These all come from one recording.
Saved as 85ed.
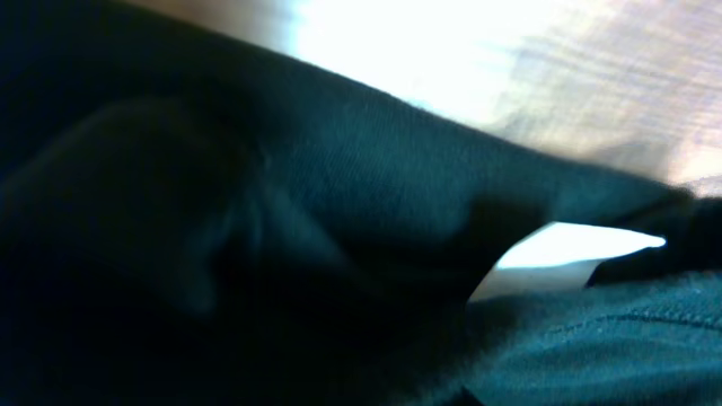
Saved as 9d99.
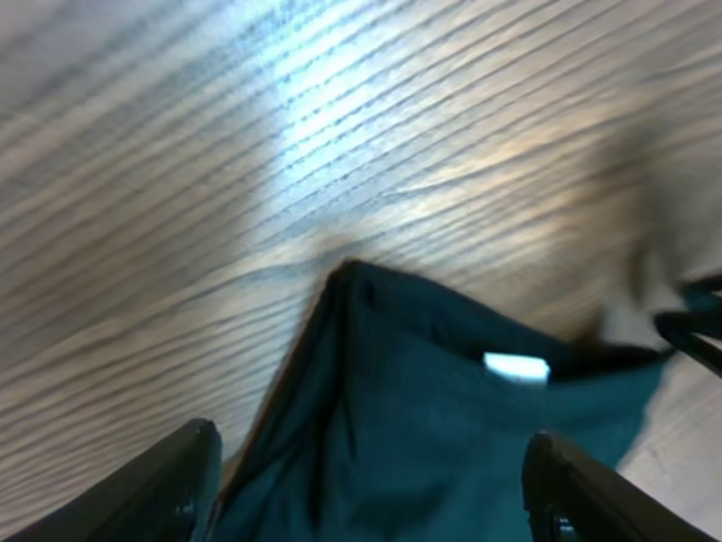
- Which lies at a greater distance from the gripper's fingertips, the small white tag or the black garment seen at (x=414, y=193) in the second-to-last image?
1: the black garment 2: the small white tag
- 2
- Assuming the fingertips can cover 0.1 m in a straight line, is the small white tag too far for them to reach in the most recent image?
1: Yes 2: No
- 1
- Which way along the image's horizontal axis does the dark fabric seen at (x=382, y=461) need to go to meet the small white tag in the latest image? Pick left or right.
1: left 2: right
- 2
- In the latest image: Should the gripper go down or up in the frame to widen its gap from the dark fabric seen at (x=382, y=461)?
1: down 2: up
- 2
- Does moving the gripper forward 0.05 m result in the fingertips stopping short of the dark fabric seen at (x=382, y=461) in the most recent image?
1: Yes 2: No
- 1
